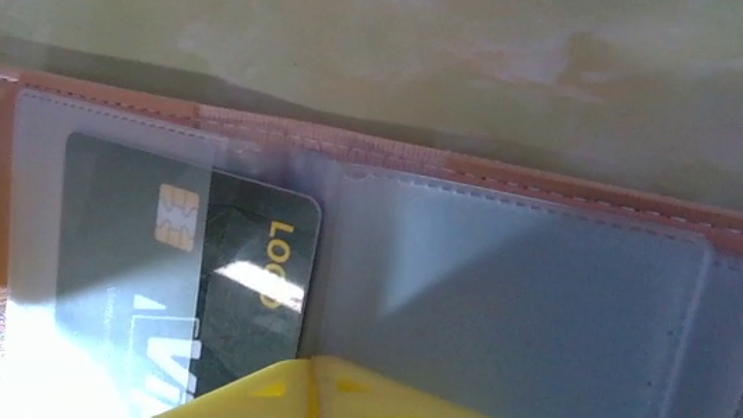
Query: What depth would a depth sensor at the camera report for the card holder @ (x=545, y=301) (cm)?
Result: Approx. 8.3 centimeters
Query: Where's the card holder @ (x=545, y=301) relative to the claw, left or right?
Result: Right
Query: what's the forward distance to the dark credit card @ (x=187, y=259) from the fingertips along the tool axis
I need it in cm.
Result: Approx. 2.0 centimeters
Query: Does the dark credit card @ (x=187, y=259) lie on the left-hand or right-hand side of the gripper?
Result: Left
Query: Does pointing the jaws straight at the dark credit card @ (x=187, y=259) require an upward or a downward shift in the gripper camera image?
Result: Up
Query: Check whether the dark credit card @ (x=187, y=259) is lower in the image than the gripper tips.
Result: No
